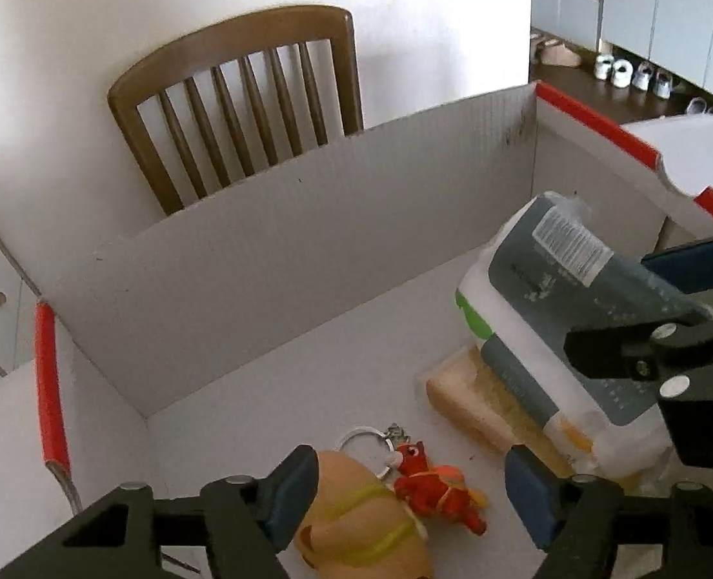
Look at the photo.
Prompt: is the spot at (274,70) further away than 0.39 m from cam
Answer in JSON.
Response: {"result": true}

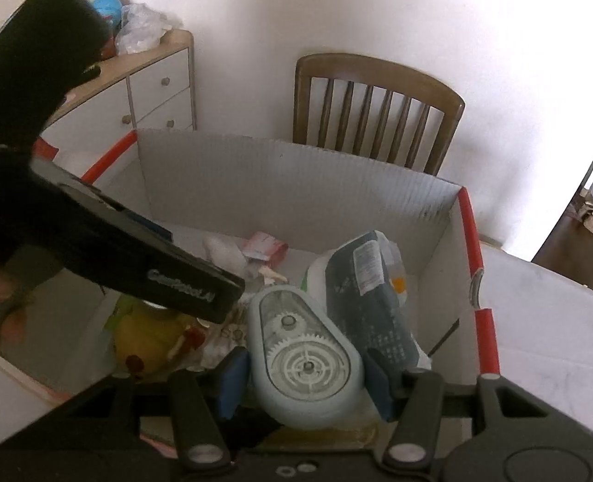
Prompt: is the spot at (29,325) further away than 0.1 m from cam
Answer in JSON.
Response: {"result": true}

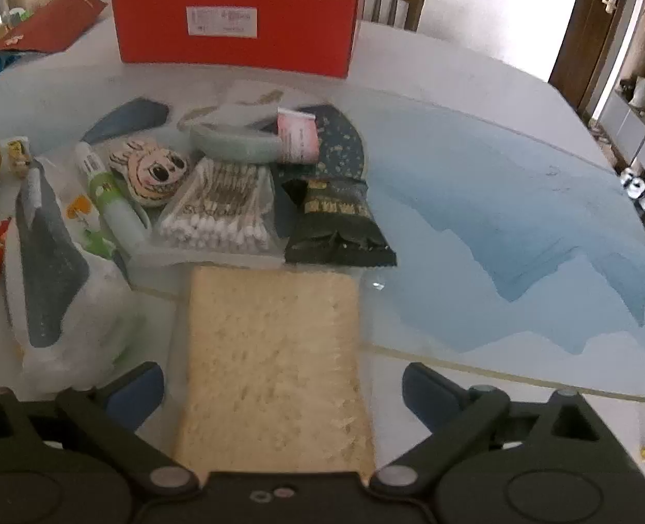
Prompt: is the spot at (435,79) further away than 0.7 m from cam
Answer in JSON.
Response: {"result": false}

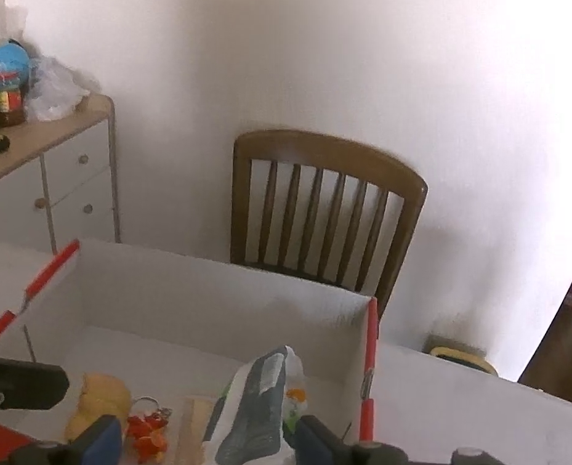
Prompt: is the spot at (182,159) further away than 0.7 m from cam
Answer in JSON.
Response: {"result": true}

